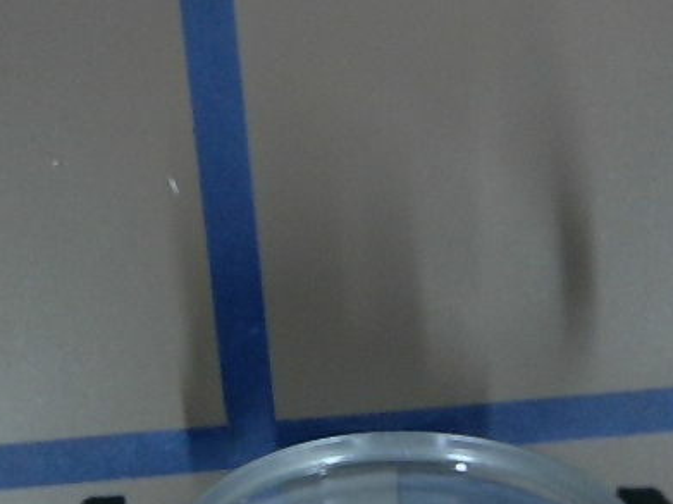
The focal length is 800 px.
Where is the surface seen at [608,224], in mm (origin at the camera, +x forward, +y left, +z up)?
(165, -55, 6)

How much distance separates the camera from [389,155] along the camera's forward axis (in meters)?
0.159

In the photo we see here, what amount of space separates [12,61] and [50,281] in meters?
0.044

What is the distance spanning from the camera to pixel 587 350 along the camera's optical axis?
169mm

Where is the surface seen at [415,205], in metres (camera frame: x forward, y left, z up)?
(0.161, -0.016, 0.009)

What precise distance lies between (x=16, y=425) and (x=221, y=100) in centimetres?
7.9

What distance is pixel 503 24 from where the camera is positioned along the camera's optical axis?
0.155m

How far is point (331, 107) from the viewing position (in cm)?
15.6

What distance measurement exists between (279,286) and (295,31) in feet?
0.166

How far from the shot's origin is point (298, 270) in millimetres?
162

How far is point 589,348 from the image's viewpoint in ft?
0.556

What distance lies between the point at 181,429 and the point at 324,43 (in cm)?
8.4

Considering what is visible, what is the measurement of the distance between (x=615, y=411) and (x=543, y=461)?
0.019 meters

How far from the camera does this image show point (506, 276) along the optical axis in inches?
6.50

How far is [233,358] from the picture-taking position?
0.164m

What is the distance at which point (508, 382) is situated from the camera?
16.9cm

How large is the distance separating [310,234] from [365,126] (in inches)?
0.95

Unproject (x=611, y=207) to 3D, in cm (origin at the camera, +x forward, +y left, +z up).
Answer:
(16.4, -5.6, 0.9)
